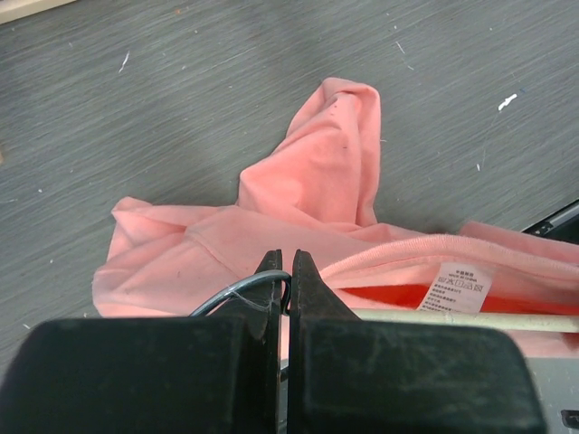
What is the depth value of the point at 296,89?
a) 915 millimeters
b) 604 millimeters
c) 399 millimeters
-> c
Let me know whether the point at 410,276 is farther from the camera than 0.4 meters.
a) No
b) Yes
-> a
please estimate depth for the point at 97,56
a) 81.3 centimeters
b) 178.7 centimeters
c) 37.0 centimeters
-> c
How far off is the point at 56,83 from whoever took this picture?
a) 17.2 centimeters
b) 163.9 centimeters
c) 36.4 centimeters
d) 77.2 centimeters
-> c
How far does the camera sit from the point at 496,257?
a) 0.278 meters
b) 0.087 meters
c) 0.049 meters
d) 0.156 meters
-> d
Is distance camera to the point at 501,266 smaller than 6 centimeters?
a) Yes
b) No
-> b
